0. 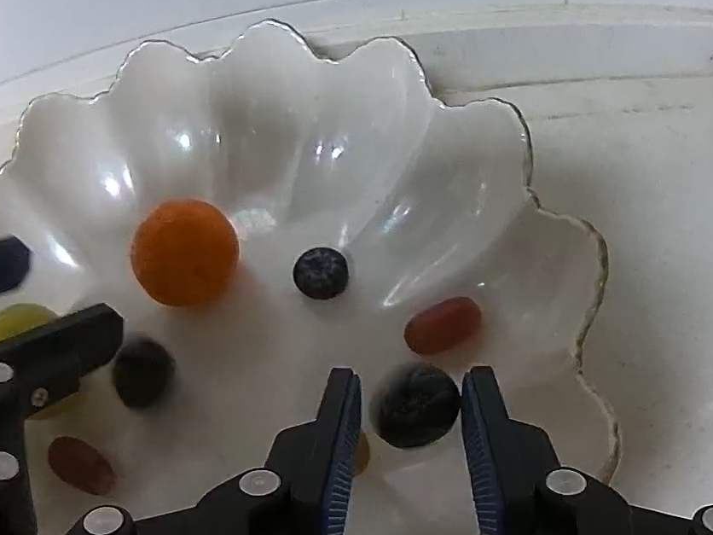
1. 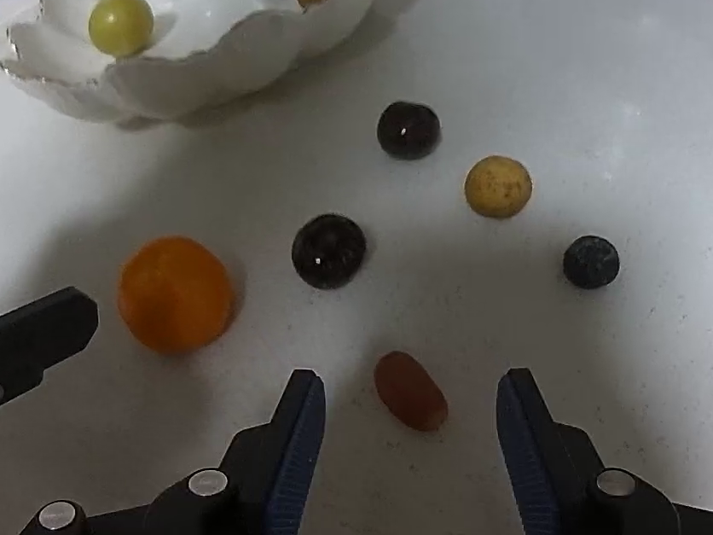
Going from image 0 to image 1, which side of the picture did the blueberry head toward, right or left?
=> Right
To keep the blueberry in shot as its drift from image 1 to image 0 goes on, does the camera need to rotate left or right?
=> Left
